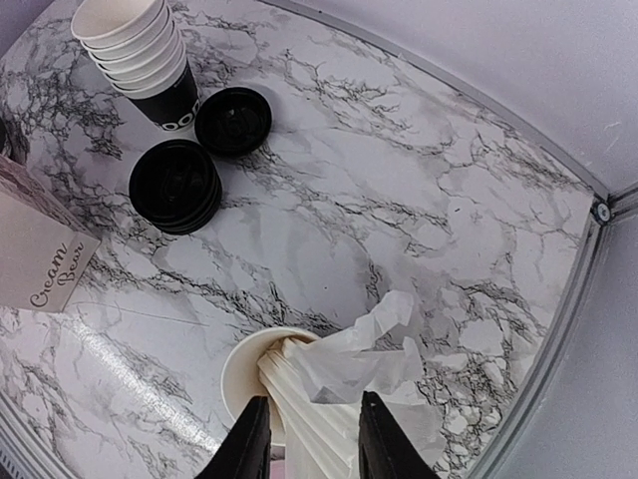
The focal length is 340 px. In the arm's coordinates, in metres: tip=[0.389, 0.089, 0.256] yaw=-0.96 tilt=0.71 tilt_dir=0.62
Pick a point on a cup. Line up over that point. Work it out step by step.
Cup: pixel (103, 24)
Where the gripper would land: (315, 352)
Error right in the picture ≈ -0.178 m
Error up in the picture ≈ 0.264 m
Picture right, in the arm's axes = (cos(yaw), sin(yaw)) = (cos(-0.96), sin(-0.96)) = (0.574, -0.819)
Picture up, in the arm's axes = (-sin(yaw), cos(yaw)) = (0.819, 0.574)
Move = error right × picture right + error up × picture up = -0.178 × (0.574, -0.819) + 0.264 × (0.819, 0.574) = (0.114, 0.297) m
Goal = tip + move = (0.389, 0.089) + (0.114, 0.297) = (0.503, 0.386) m
Length of the move = √(0.114² + 0.297²) = 0.318 m
Lined up before the move (within 0.02 m)? 0.318 ≥ 0.02, so no
